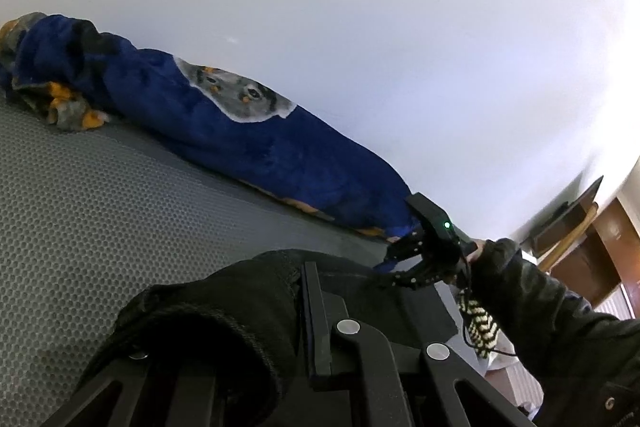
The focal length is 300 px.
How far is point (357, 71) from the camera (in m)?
0.424
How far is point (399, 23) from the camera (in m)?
0.370
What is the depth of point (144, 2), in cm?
28.2
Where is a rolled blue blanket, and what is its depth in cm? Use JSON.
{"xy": [237, 136], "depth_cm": 35.4}
